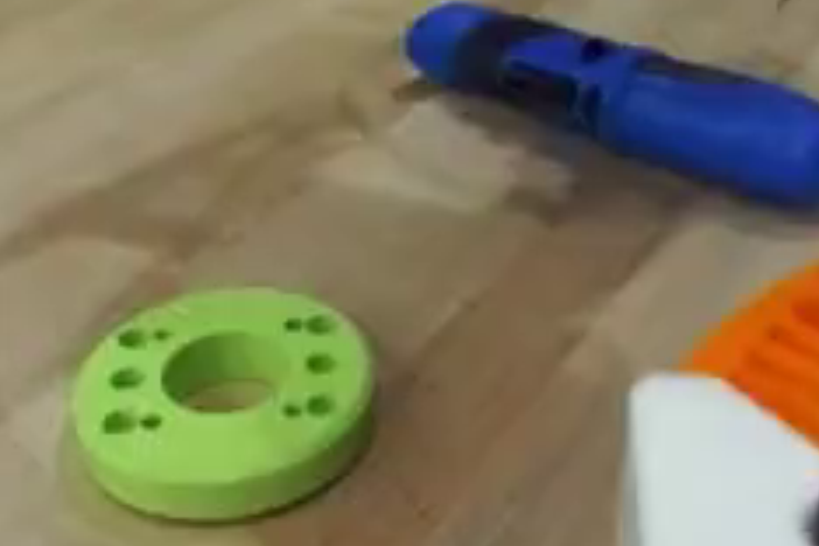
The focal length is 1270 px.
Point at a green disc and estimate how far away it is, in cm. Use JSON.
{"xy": [218, 404], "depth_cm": 39.9}
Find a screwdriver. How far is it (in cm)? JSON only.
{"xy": [726, 127], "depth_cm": 49.8}
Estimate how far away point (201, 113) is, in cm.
55.5
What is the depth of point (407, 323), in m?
0.442
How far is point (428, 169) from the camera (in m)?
0.526
